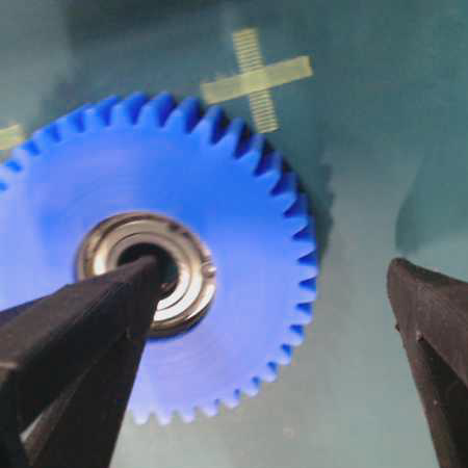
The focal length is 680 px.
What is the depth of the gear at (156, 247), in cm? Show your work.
Physical size ≈ 8.0 cm
Opposite edges: (16, 149), (297, 346)
Apparent size = sqrt((297 - 16)^2 + (346 - 149)^2) = 343 px
Depth = focal length * physical size / apparent size = 680 * 8.0 / 343 = 15.9 cm
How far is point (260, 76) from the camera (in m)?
0.163
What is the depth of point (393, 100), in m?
0.164
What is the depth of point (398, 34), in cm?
15.8
